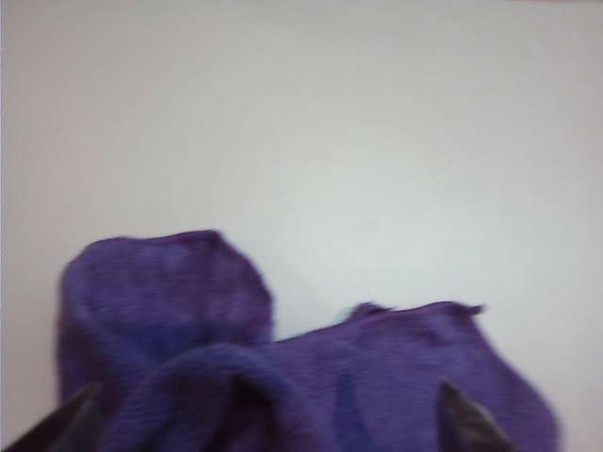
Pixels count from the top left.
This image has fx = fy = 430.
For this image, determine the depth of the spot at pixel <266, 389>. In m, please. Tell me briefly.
Close to 0.127 metres.
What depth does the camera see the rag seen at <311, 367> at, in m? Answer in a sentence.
The camera is 0.162 metres from the rag seen at <311, 367>.
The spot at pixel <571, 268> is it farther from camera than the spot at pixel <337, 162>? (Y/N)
N
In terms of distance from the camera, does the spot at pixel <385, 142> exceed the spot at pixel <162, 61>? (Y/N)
N
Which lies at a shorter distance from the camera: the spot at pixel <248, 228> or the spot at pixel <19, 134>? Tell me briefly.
Should be the spot at pixel <248, 228>.
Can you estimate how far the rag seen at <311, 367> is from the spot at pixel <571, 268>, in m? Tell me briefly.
About 0.145 metres apart.
